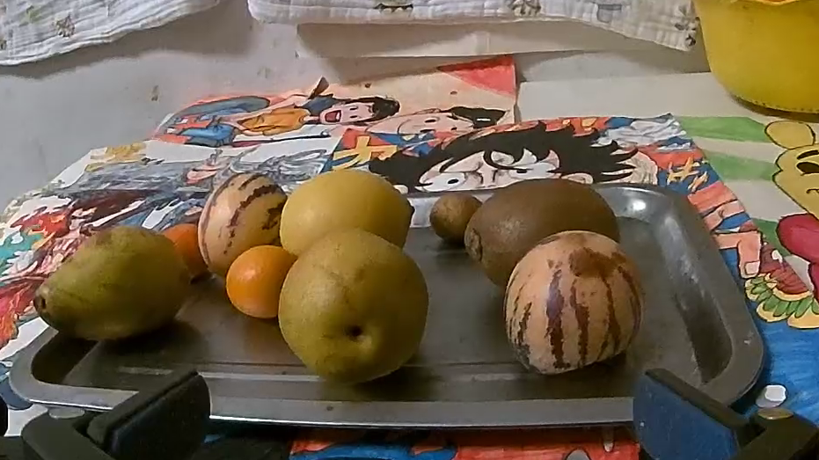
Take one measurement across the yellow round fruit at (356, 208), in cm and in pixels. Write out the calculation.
Real span ≈ 6.1 cm
Edge pixels: (281, 216), (409, 204)
Span in pixels = sqrt((409 - 281)^2 + (216 - 204)^2) = 129 px
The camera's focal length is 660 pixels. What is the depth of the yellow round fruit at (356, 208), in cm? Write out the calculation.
Distance = focal length * real span / span in pixels = 660 * 6.1 / 129 = 31.2 cm
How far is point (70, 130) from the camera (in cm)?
76.4
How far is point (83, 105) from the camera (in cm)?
74.6
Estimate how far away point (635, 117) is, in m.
0.495
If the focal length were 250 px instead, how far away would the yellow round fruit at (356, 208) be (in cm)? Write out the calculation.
Distance = focal length * real span / span in pixels = 250 * 6.1 / 129 = 11.8 cm
